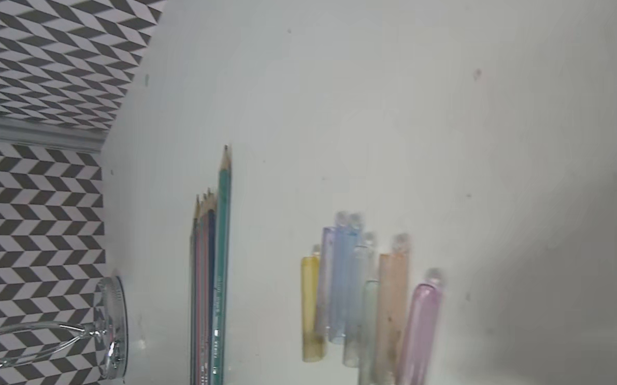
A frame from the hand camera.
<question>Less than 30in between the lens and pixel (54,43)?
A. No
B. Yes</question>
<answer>B</answer>
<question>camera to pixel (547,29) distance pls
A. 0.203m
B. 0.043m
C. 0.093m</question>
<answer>C</answer>
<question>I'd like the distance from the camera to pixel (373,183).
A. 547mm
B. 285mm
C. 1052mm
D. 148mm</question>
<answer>D</answer>
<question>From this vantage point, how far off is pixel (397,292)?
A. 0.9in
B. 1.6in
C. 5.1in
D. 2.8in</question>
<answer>C</answer>
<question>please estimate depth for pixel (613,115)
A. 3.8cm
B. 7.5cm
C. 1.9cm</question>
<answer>B</answer>
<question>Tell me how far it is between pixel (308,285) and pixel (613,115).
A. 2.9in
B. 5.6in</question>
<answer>B</answer>
